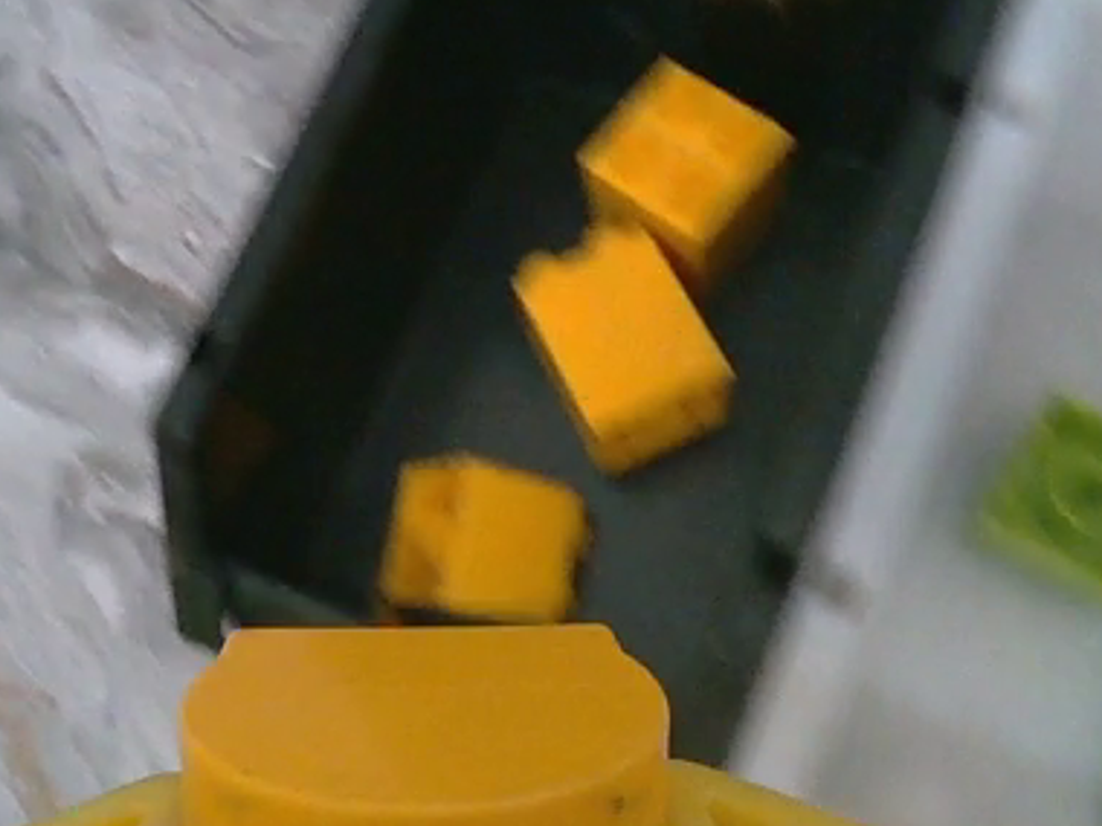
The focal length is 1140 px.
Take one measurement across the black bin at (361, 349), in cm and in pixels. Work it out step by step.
True size ≈ 11.5 cm
Edges: (281, 174), (862, 383)
Apparent size = √((862 − 281)² + (383 − 174)²) = 617 px
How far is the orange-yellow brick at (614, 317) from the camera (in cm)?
25.8
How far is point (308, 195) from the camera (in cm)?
22.4
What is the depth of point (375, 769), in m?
0.07
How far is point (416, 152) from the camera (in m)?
0.26
